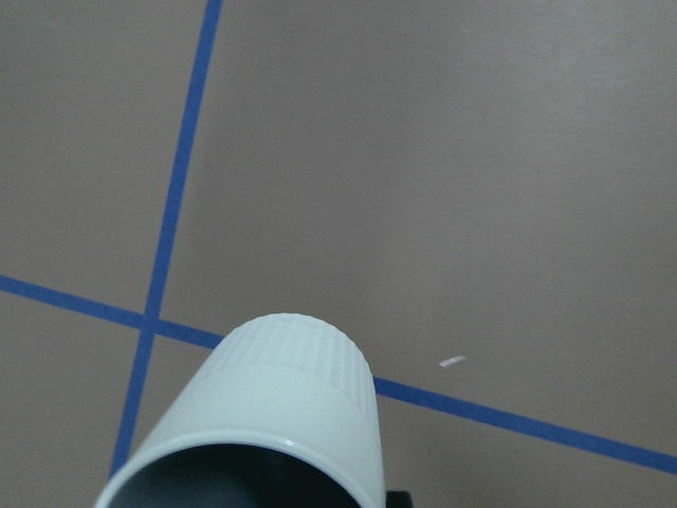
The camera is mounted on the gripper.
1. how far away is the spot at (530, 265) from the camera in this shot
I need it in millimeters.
290 mm
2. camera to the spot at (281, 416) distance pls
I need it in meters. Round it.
0.12 m
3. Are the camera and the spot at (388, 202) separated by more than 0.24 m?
yes
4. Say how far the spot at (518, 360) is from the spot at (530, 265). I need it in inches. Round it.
2 in
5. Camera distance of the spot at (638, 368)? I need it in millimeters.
283 mm
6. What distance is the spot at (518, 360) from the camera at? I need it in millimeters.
290 mm
